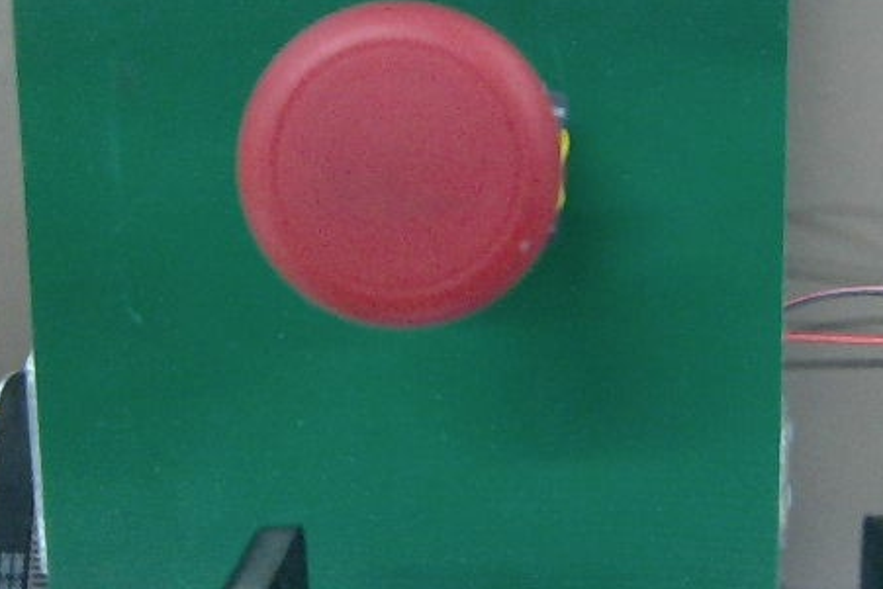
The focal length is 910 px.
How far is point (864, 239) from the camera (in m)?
0.251
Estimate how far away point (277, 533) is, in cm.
14.1
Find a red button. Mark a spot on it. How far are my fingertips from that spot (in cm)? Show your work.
Where the fingertips would meet: at (578, 541), depth ~ 16.0 cm
Red button: at (400, 173), depth ~ 13.4 cm
Forward = object depth - fingertip depth = 13.4 - 16.0 = -2.6 cm
Right of the fingertips ~ -2.8 cm
Down from the fingertips ~ -6.4 cm
Total distance = sqrt(forward**2 + right**2 + down**2) = sqrt((-2.6)**2 + (-2.8)**2 + (-6.4)**2) = 7.5 cm
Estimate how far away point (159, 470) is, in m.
0.183
